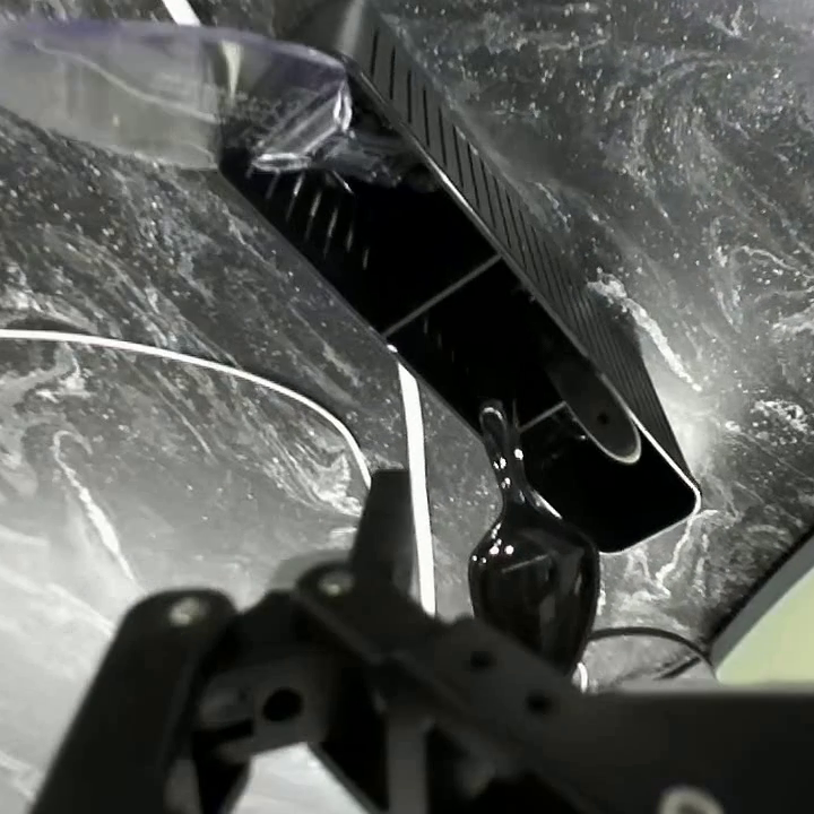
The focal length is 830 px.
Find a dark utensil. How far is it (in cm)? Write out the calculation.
Pixel: (533, 557)
Edge pixels: (486, 534), (591, 541)
Size in pixels = sqrt((591 - 486)**2 + (541 - 534)**2) = 105 px
Physical size ~ 4.5 cm
Distance from the camera = focal length * physical size / size in pixels = 830 * 4.5 / 105 = 35.6 cm
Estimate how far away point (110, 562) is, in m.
0.57
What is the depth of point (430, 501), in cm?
53.6
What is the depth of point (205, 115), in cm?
27.9
